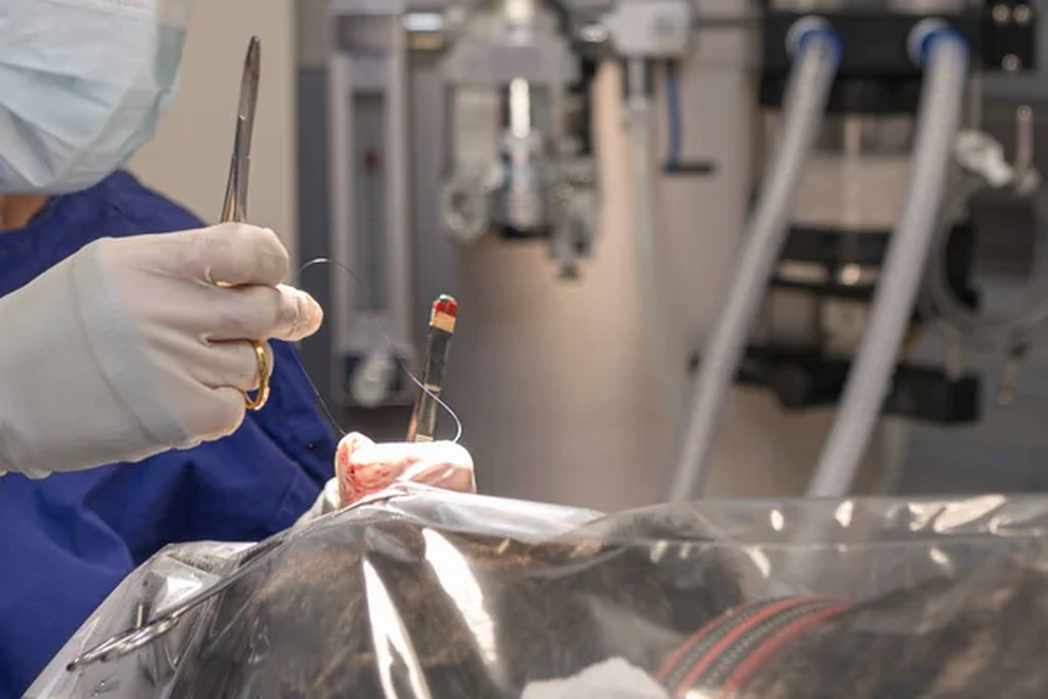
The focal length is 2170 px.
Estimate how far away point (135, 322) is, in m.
0.86
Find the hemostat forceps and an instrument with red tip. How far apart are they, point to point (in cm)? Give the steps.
Hemostat forceps: pixel (240, 187), depth ≈ 89.4 cm
Instrument with red tip: pixel (434, 369), depth ≈ 96.1 cm
Offset across the image ≈ 10.8 cm
Depth offset = 96.1 − 89.4 = 6.7 cm
Total distance = √(offset across the image² + depth offset²) = √(10.8² + 6.7²) = 12.7 cm
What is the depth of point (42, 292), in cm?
87.5
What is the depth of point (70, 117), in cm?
111.2
